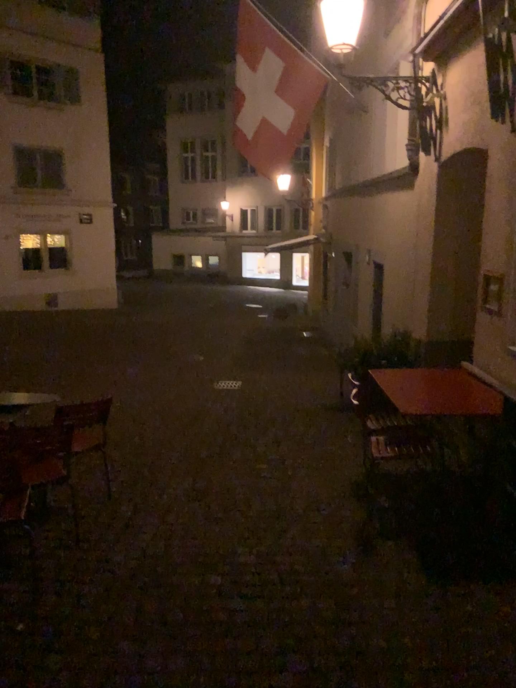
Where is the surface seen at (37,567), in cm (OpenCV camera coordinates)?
(-115, 121, 300)

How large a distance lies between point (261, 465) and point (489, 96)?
10.5 ft

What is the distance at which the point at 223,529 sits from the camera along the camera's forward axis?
3.48 m

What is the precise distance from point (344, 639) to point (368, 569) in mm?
601

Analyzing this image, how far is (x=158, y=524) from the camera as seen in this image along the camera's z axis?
11.7 ft

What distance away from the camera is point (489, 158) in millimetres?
4344

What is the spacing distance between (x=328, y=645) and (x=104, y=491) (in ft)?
7.29

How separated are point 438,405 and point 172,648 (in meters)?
2.30

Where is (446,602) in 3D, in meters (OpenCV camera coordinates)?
(0.88, 1.24, 2.66)

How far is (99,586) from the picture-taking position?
2.87 m

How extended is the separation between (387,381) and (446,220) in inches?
59.9

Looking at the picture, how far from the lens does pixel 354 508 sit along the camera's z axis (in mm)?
3740

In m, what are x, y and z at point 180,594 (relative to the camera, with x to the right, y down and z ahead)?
(-0.37, 1.26, 2.79)

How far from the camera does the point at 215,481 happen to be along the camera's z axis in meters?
4.30

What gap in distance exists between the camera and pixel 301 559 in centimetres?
309

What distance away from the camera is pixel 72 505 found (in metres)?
3.84

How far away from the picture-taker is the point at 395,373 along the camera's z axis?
4.53m
